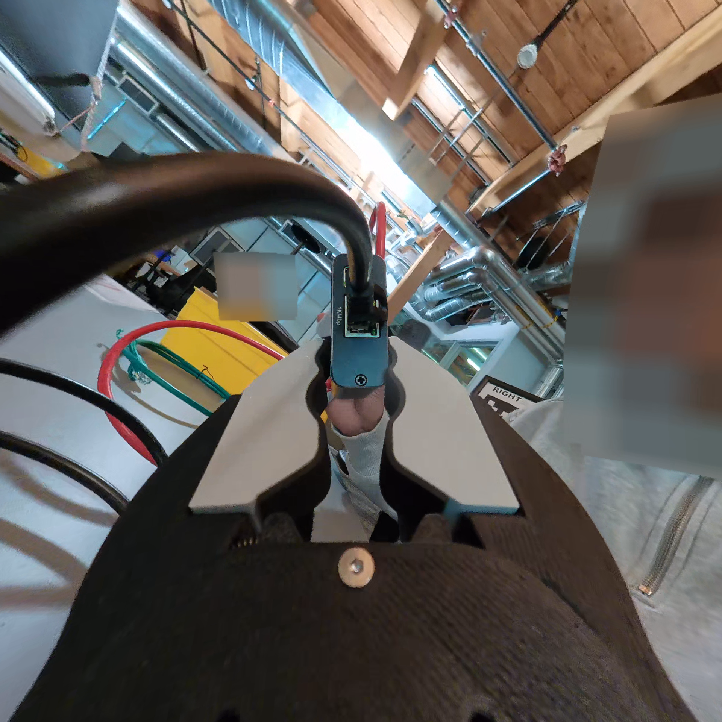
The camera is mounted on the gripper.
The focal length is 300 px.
Query: What's the z-distance of the spot at column 573, row 26 from the camera? A rough figure will do.
Result: about 1.9 metres
Query: Report the depth value at the spot at column 198, row 261. A rough figure will do.
Result: about 2.2 metres
Query: Which is the far one, the spot at column 535, row 326 or the spot at column 38, row 328?
Result: the spot at column 535, row 326
Query: Would you say the spot at column 352, row 254 sits under 0.1 metres away from the camera?
Result: yes
Query: How far away from the viewer does the spot at column 393, row 32 sit? A rough figure will do.
Result: about 2.5 metres
Query: how far is the spot at column 535, row 326 from the spot at column 573, row 26 in real life
A rough figure will do.
Result: about 2.1 metres
Query: If I'm looking through this camera, how far away is the spot at column 721, row 645? A rough figure will do.
Result: about 0.2 metres
Query: What's the spatial distance between the spot at column 721, row 645 and the spot at column 38, row 328? A rough figure will do.
Result: about 0.6 metres
